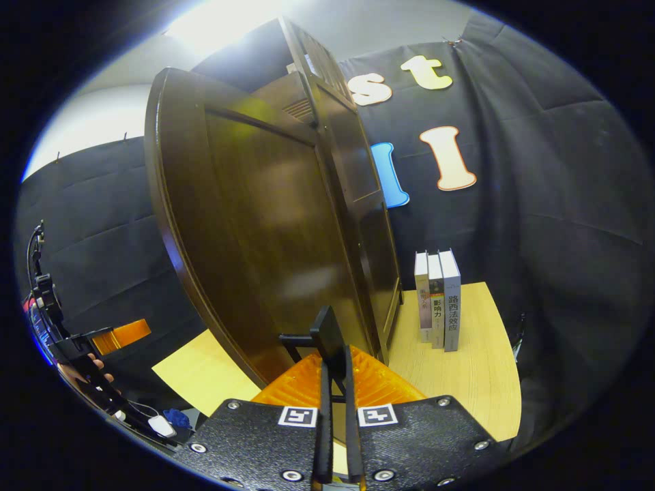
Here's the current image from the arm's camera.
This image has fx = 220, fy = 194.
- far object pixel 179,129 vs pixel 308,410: pixel 179,129
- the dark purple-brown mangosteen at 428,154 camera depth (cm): not visible
